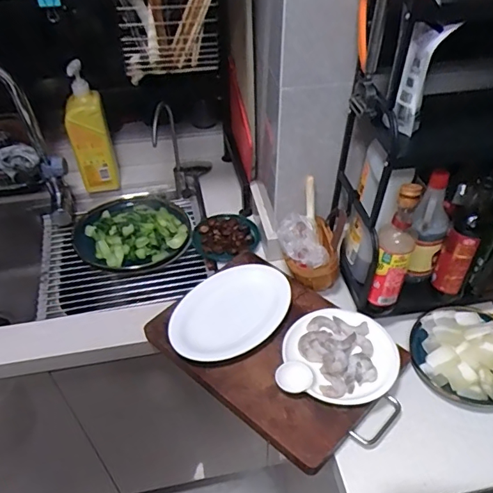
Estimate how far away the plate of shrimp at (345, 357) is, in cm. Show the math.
Endpoints: (276, 369), (400, 369)
Actual size ~ 21.1 cm
Size in the image = 400 - 276 = 124 px
Focal length ~ 480 px
Distance = focal length * actual size / size in the image = 480 * 21.1 / 124 = 81.7 cm
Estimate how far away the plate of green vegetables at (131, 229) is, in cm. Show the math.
Endpoints: (73, 246), (190, 223)
Actual size ~ 26.9 cm
Size in the image = sqrt((190 - 73)**2 + (246 - 223)**2) = 119 px
Distance = focal length * actual size / size in the image = 480 * 26.9 / 119 = 108.5 cm
